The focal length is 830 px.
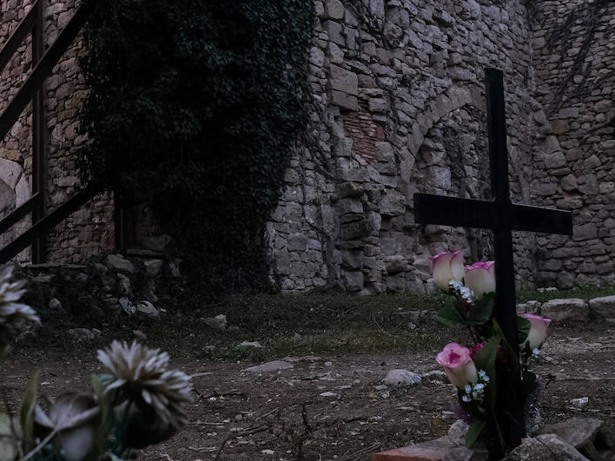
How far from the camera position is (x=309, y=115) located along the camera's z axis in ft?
30.6

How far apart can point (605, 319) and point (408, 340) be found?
2120 mm

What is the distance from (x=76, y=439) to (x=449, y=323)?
184 centimetres

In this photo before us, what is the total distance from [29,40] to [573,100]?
830 centimetres

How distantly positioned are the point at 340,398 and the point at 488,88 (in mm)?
2124

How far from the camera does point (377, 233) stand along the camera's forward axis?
9.80 metres

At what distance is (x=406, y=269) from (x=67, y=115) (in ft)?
14.8

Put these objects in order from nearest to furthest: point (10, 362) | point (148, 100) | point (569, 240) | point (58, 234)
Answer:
point (10, 362)
point (148, 100)
point (58, 234)
point (569, 240)

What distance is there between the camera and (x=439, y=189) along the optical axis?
10980 mm

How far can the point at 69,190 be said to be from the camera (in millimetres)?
9716

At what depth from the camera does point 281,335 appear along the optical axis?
735 centimetres

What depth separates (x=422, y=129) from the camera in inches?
433

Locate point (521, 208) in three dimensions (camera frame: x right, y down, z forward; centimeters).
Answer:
(74, -8, 295)

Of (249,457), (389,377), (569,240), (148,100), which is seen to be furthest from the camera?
(569,240)

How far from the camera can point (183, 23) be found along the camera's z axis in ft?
27.3

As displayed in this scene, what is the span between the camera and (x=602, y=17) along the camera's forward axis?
1326 centimetres

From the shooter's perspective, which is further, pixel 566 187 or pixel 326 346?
pixel 566 187

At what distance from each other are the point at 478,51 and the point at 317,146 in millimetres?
4071

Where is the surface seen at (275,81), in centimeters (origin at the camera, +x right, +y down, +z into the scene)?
(-34, -160, 879)

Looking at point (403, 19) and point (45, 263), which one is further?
point (403, 19)

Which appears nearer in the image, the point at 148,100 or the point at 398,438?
the point at 398,438

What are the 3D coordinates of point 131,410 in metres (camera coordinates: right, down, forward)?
(-0.25, 0.25, 1.17)

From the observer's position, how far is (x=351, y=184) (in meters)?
9.61
